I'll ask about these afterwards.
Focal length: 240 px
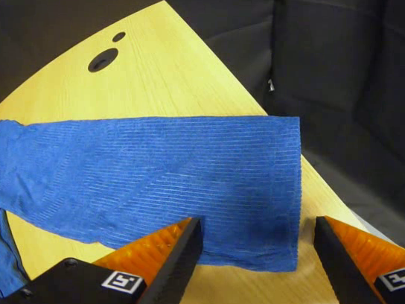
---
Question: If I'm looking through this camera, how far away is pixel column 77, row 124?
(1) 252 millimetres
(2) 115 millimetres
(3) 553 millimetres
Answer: 1

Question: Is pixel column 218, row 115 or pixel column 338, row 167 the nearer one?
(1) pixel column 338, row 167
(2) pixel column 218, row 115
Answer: 2

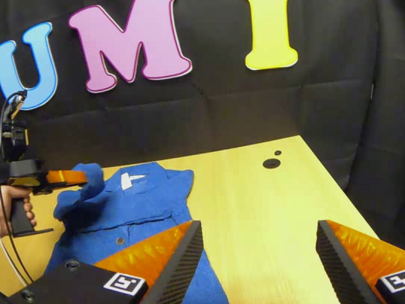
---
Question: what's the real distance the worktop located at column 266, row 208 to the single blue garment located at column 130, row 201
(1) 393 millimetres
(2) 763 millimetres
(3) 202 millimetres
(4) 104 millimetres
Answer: 1

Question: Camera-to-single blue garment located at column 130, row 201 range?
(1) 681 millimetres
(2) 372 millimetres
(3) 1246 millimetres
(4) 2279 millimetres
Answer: 1

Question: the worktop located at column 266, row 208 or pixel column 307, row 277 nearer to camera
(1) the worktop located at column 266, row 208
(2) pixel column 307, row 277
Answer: 2

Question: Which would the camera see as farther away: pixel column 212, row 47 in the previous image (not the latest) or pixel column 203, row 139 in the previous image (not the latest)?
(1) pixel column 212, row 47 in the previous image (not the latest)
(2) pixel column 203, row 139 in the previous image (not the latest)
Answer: 1

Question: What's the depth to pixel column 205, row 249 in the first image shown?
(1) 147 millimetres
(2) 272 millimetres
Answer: 1

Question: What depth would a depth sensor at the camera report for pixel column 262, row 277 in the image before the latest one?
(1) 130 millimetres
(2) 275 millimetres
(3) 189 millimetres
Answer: 1

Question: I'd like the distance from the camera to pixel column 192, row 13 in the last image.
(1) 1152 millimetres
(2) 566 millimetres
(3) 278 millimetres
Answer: 2

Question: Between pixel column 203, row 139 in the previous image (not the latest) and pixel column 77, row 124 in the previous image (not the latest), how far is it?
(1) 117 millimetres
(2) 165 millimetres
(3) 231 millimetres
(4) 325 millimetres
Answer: 2

